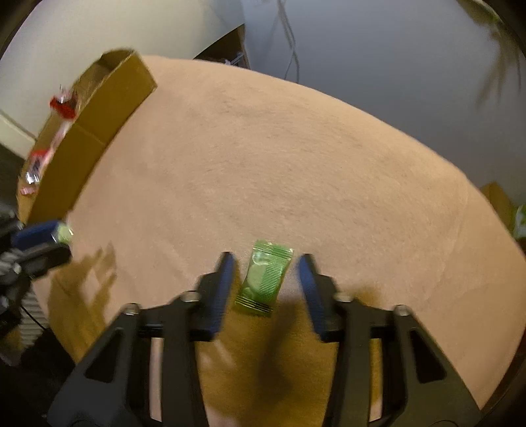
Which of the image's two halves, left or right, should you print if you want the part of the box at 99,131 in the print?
Left.
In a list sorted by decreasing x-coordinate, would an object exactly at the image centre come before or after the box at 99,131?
Before.
